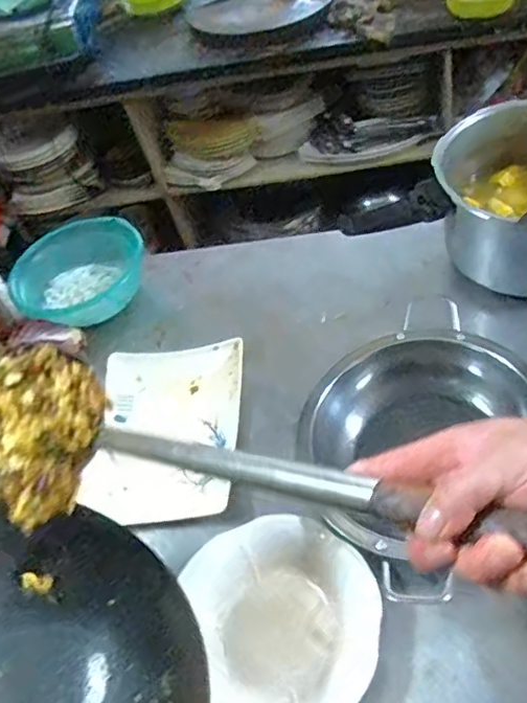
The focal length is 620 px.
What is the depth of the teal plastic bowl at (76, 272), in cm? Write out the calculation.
Edge pixels: (8, 274), (142, 274)
Actual span ≈ 20.7 cm
Apparent span = 142 − 8 = 134 px
Depth = focal length × actual span / apparent span = 620 × 20.7 / 134 = 95.8 cm
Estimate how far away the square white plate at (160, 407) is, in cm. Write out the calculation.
Edge pixels: (160, 352), (160, 523)
Actual span ≈ 21.7 cm
Apparent span = 523 − 352 = 171 px
Depth = focal length × actual span / apparent span = 620 × 21.7 / 171 = 78.7 cm
